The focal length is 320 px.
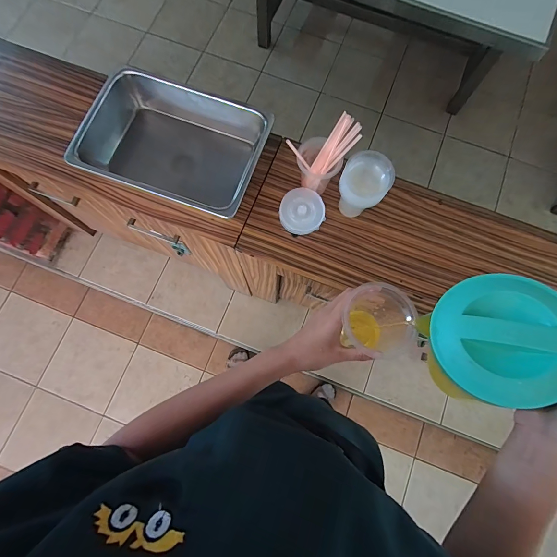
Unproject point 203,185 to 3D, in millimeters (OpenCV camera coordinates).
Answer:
(-171, -214, 738)

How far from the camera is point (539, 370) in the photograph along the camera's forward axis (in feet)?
0.889

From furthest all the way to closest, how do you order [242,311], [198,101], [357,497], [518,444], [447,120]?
1. [447,120]
2. [242,311]
3. [198,101]
4. [518,444]
5. [357,497]

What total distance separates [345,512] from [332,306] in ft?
0.707

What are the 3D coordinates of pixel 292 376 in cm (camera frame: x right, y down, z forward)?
(5.5, 39.5, 129.5)

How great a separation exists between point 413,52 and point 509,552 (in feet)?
5.877

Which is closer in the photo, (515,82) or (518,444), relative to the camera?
(518,444)

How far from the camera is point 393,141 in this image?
4.670ft

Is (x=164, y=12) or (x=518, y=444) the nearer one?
(x=518, y=444)

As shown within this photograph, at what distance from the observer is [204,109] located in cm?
70.8

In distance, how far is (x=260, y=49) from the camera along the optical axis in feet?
4.871

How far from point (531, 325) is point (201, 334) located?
1178mm

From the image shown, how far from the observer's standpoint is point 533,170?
1358mm

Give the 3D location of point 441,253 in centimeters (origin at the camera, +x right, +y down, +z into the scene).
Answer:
(35.6, -5.5, 70.4)

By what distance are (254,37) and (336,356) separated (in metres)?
1.665

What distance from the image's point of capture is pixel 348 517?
22.3cm

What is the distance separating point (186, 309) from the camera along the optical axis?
123.0 cm

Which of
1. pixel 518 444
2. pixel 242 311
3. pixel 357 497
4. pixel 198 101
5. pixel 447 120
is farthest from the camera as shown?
pixel 447 120

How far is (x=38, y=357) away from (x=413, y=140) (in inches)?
70.45

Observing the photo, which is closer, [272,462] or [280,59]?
[272,462]

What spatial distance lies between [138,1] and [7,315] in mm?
1550

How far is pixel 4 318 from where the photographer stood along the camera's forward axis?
1.267 metres

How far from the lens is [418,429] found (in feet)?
4.068
